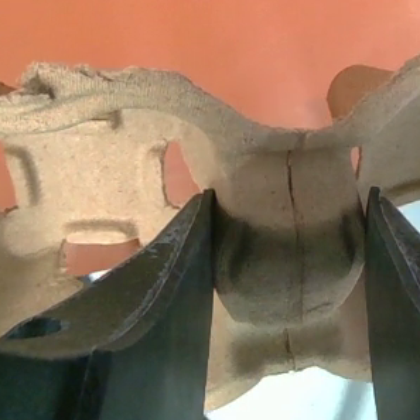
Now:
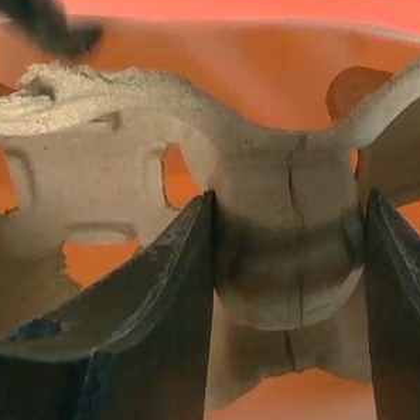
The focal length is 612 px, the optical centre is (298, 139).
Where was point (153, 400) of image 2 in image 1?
on the gripper
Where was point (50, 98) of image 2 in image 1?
moved
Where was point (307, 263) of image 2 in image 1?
moved
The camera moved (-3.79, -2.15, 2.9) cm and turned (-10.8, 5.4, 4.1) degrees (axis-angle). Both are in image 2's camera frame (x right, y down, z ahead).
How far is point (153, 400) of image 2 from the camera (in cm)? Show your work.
In image 1: it moves with the camera, so can't triangulate
Estimated depth ≈ 7.2 cm
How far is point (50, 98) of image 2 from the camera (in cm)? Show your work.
In image 1: it moved, so can't triangulate
Estimated depth ≈ 11.0 cm
